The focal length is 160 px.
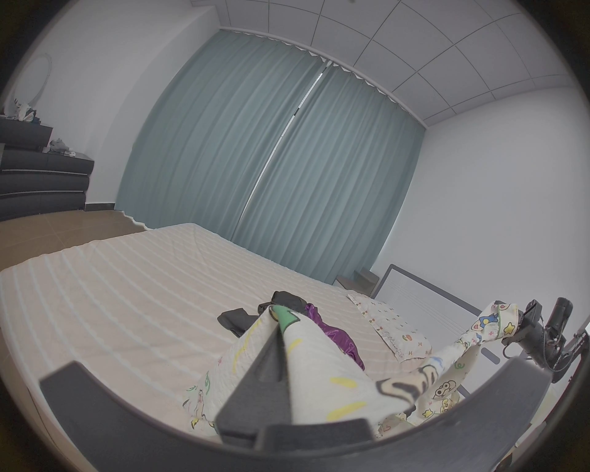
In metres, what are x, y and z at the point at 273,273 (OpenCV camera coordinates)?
(-0.155, 0.270, 1.136)

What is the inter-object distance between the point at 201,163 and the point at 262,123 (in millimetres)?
762

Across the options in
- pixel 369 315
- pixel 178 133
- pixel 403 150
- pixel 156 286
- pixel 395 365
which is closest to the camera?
pixel 156 286

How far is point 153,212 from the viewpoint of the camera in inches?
56.44

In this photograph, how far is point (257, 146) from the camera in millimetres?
1453

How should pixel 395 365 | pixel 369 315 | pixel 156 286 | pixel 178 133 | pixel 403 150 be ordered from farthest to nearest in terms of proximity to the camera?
pixel 403 150 → pixel 178 133 → pixel 369 315 → pixel 395 365 → pixel 156 286

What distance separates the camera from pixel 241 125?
4.585 ft

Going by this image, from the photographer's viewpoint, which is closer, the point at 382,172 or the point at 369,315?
the point at 369,315

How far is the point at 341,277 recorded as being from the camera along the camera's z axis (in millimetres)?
1841

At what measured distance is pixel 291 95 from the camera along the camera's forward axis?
4.547 feet

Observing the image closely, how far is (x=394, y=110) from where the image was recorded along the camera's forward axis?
154.8 cm

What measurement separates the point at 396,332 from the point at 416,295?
0.523m

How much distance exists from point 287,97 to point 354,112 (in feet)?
2.587

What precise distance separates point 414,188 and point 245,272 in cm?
207.3

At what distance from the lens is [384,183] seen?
1690 millimetres

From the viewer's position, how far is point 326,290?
127.7cm

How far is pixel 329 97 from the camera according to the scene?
1437 mm

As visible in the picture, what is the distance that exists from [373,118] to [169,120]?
7.899 ft

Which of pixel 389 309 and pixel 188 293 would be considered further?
pixel 389 309

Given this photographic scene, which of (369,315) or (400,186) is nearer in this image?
(369,315)

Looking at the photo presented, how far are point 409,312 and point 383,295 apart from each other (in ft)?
1.227

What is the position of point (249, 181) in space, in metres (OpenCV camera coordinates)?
(-0.446, -0.549, 1.509)

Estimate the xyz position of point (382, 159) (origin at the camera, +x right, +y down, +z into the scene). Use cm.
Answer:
(105.2, -91.6, 163.7)
